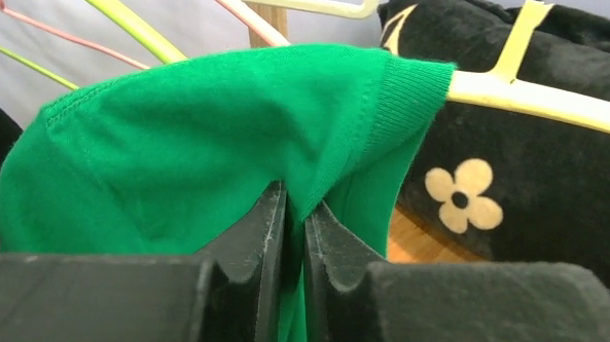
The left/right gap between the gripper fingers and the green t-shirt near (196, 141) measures 3.3cm left.
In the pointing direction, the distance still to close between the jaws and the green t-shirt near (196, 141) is 0.8cm.
